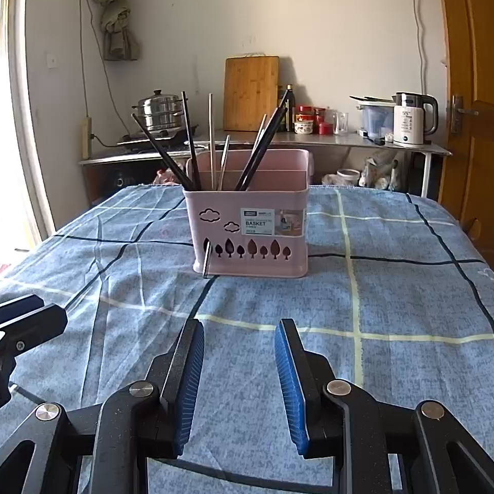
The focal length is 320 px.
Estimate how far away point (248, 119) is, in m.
1.63
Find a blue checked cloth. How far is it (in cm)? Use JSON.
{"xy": [407, 314], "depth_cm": 29.1}
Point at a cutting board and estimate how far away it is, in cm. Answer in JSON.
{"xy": [251, 79], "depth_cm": 154.5}
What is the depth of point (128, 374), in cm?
25.4
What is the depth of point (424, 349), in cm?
24.6
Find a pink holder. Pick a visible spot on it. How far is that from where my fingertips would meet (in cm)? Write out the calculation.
Where the fingertips would meet: pixel (239, 337), depth ~ 12.9 cm
Pink holder: pixel (254, 228), depth ~ 36.6 cm
Ahead = object depth - fingertip depth = 36.6 - 12.9 = 23.7 cm
Right of the fingertips ~ 2.0 cm
Down from the fingertips ~ -6.2 cm
Straight-line distance = sqrt(ahead**2 + right**2 + down**2) = sqrt(23.7**2 + 2.0**2 + (-6.2)**2) = 24.6 cm
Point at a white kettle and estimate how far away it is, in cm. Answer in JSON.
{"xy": [410, 106], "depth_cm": 106.3}
